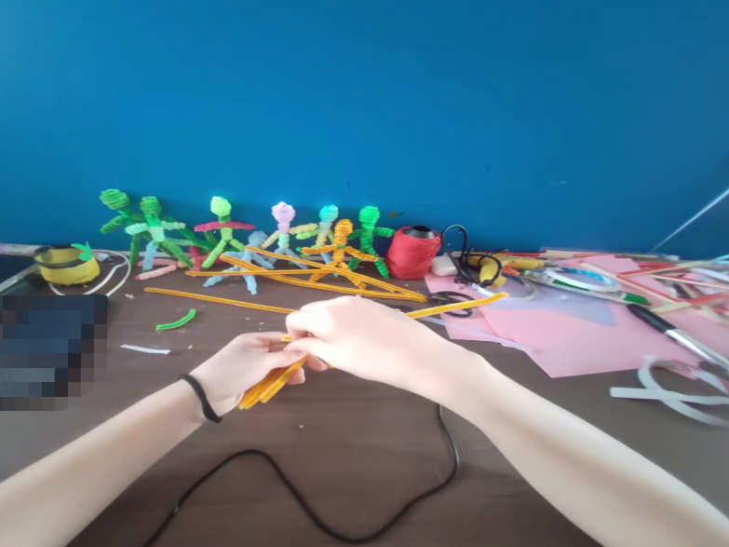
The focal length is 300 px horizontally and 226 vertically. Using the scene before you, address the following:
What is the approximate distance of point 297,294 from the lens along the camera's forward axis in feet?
1.32

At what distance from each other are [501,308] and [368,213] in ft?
0.82

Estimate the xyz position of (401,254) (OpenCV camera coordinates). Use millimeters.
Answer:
(49, -36, 445)

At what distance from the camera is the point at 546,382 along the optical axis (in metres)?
0.34

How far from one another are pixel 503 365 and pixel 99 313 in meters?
0.47

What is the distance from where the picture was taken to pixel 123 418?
154 mm

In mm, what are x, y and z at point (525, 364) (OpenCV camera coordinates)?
(172, 135, 357)

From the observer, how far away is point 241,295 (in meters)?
0.38

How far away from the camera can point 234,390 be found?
7.68 inches

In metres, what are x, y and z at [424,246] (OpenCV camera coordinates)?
(0.077, -0.048, 0.429)

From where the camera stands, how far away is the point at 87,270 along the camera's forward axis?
1.075ft

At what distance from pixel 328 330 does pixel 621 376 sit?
36.6 cm

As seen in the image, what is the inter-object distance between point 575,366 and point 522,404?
0.24m

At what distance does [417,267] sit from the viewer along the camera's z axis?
45.9 cm

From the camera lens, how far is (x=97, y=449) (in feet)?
0.46

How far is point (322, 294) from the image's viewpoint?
412 mm
